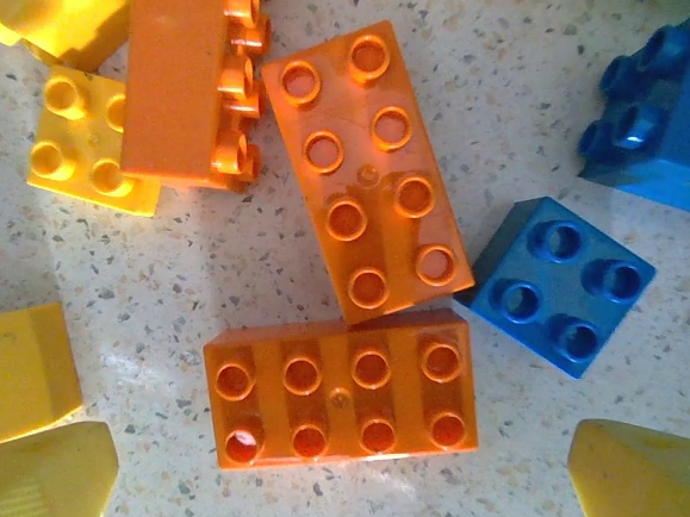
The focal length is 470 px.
Query: sideways + vertical offset from gripper axis to the blue brick located at [559, 282]
Options: left: 5.0 cm / up: 2.3 cm | right: 5.0 cm / up: 2.3 cm | right: 5.0 cm / down: 2.3 cm | left: 5.0 cm / down: 2.3 cm
Result: right: 5.0 cm / up: 2.3 cm
Query: What's the distance from the claw tips to the orange brick located at [341, 95]?
Options: 7.5 cm | 13.4 cm
Result: 7.5 cm
